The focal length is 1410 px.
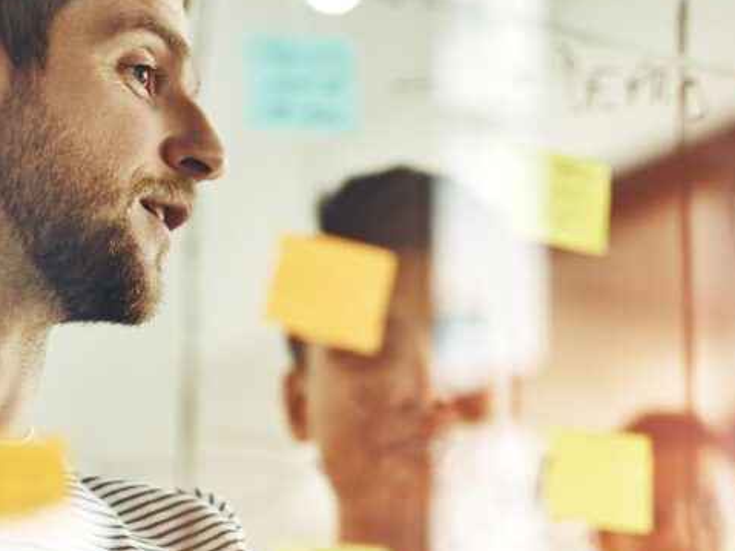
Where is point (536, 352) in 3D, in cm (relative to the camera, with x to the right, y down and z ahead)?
(15, 7, 124)

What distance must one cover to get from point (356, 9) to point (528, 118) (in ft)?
0.60

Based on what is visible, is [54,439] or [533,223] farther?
[533,223]

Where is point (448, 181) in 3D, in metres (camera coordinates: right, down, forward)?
(0.07, -0.08, 1.22)

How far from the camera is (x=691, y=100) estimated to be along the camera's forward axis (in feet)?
4.32

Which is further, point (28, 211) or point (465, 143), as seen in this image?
point (465, 143)

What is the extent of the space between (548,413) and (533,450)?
0.12ft

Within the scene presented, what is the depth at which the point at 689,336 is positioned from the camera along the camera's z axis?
132 centimetres

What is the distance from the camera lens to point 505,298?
1.24 metres

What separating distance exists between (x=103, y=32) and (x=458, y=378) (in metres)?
0.41

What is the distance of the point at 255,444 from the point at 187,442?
2.2 inches

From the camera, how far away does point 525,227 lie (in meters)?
1.25

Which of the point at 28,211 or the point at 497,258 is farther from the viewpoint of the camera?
the point at 497,258

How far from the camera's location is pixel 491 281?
4.06 feet

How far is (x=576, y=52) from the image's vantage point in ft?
4.21

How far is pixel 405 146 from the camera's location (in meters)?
1.20

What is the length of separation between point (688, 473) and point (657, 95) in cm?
35

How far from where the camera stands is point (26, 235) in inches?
39.9

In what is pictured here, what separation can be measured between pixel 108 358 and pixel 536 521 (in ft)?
1.31

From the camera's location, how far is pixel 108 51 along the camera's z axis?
1.05 m

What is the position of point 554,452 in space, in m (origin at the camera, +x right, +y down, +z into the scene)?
(0.16, 0.15, 1.22)
